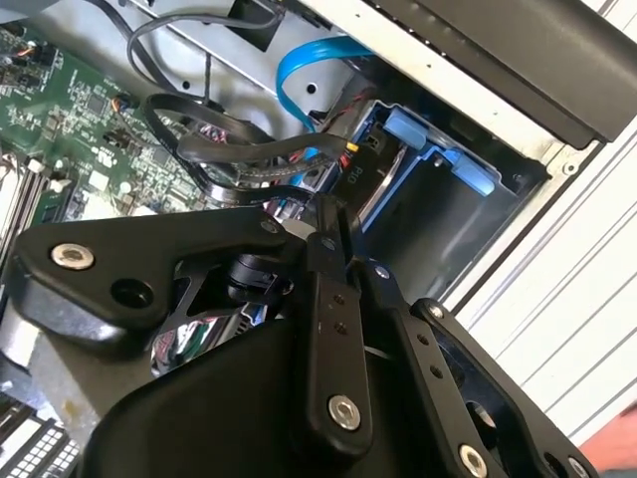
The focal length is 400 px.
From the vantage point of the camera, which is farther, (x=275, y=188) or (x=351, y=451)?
(x=275, y=188)

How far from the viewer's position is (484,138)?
0.487 ft

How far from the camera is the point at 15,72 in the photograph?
0.29 metres

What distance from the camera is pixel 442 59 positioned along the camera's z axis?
130mm

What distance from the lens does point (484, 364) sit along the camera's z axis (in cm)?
10.5

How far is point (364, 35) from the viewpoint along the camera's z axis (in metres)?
0.13

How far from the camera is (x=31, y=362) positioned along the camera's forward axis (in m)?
0.07

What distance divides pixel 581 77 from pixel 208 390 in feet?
0.48

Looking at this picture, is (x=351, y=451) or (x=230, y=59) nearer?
(x=351, y=451)

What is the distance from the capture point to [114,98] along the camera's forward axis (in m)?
0.28

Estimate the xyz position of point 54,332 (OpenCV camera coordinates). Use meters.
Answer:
(-0.046, 0.017, 0.068)

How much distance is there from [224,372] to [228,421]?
0.01m

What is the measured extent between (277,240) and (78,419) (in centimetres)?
6.4

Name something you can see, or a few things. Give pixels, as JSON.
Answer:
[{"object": "blue cable", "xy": [292, 59]}]

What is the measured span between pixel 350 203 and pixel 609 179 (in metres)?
0.24

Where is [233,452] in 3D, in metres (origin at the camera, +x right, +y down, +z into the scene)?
(-0.013, 0.033, 0.060)

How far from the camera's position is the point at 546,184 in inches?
5.54

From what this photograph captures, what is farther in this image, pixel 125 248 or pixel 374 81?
pixel 374 81
